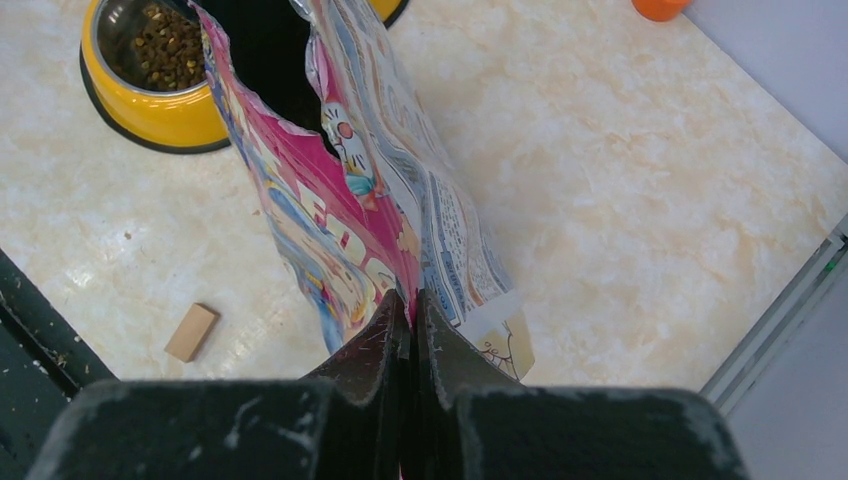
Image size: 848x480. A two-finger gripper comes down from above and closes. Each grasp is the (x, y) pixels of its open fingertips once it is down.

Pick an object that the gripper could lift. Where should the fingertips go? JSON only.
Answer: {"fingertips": [[170, 318], [217, 343]]}

